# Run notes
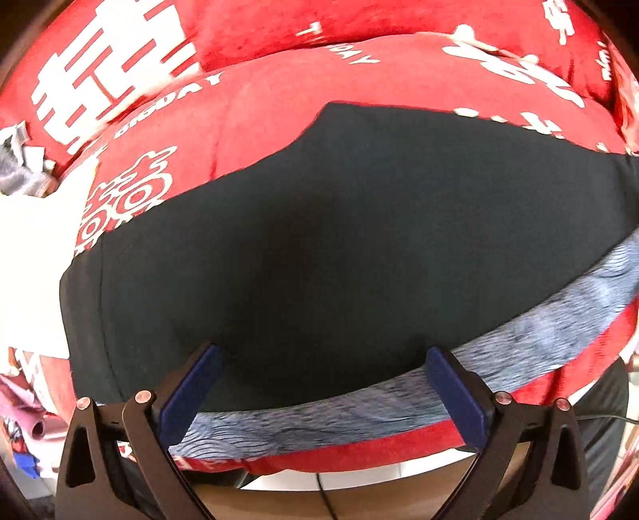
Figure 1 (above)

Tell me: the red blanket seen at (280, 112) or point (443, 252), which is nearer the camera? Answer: Point (443, 252).
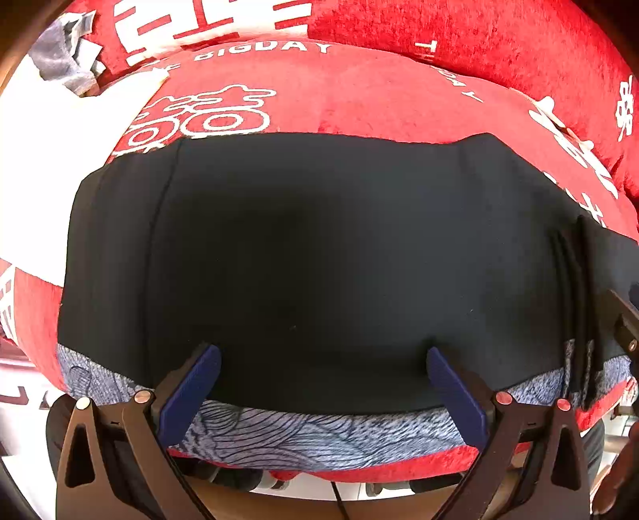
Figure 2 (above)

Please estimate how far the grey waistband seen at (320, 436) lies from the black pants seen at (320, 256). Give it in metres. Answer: 0.085 m.
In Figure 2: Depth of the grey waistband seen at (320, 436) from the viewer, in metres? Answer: 0.097 m.
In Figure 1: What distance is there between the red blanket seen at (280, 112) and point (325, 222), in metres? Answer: 0.157 m.
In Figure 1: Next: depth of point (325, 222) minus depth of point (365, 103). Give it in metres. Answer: -0.051 m.
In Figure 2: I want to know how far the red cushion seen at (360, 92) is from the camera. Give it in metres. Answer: 0.220 m.
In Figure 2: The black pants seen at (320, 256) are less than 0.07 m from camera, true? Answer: Nope.
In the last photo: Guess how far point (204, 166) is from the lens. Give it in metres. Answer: 0.119 m.
